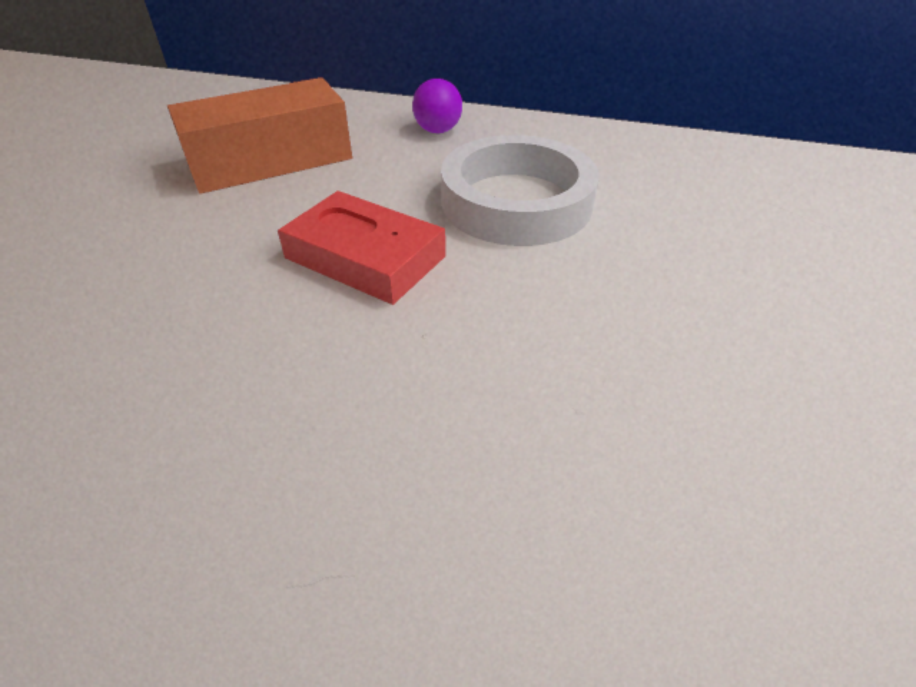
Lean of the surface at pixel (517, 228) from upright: 0°
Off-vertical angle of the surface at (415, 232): 90°
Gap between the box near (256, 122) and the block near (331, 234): 7.3 centimetres
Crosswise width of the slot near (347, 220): 1.9 centimetres
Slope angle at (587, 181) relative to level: 1°
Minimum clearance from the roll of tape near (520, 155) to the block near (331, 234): 2.7 centimetres
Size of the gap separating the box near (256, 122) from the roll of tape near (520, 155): 8.3 centimetres
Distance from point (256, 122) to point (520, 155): 18.0 centimetres
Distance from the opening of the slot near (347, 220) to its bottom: 0.4 centimetres
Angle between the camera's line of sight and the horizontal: 45°
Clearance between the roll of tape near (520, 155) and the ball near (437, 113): 5.3 centimetres
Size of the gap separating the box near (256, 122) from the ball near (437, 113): 5.8 centimetres
